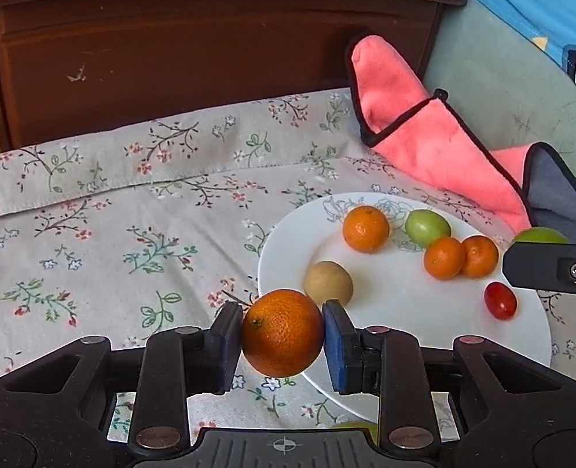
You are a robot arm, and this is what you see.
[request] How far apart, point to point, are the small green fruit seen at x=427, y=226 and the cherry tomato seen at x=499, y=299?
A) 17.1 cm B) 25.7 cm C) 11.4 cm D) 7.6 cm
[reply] D
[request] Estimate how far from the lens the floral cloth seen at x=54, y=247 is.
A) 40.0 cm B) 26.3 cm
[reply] B
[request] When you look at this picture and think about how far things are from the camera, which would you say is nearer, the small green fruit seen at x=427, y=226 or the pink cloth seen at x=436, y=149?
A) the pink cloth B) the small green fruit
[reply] B
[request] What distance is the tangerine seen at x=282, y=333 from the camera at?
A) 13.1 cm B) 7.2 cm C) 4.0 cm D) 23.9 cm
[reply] A
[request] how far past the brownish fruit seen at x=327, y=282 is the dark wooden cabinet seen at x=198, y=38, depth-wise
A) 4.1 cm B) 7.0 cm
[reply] B
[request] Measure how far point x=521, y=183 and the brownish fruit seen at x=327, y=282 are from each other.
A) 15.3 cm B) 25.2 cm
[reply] B
